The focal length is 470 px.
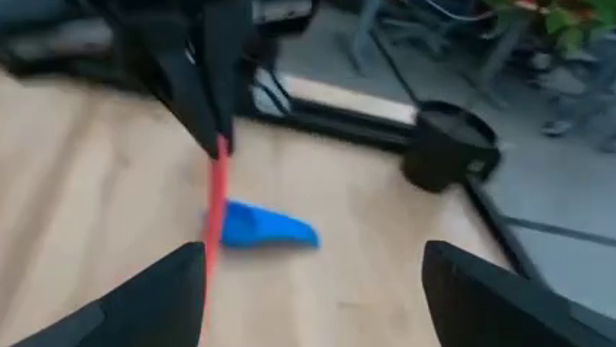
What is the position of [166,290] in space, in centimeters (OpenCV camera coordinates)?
(-2.4, 2.0, 7.6)

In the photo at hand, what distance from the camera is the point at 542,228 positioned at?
2.38 m

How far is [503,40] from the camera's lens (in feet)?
11.46

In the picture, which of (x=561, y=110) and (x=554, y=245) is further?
(x=561, y=110)

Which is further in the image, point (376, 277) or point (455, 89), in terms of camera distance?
point (455, 89)

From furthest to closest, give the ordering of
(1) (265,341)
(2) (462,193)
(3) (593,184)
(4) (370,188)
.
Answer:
(3) (593,184) > (2) (462,193) > (4) (370,188) > (1) (265,341)

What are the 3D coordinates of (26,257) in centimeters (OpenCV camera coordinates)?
(-23.6, 7.0, 37.1)

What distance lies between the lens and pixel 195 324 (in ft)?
0.31

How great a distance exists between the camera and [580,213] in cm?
264.2

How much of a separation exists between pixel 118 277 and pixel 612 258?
260.1 centimetres

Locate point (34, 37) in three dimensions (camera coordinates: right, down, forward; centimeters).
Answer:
(-13.1, -6.5, 21.4)

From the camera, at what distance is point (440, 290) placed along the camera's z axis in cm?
9.9

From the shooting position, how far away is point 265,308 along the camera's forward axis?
0.42m

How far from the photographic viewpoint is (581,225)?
2545 millimetres

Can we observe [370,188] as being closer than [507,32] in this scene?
Yes

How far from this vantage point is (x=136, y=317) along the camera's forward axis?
6.6 cm

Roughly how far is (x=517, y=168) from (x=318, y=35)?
1.58 m

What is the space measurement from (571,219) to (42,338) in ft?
9.45

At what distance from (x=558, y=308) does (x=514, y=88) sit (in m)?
4.27

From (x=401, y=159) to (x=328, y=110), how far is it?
13.3cm

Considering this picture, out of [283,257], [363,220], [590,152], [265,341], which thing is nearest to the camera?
[265,341]

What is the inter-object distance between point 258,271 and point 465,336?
0.38 metres

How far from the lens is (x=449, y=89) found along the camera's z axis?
11.186 feet
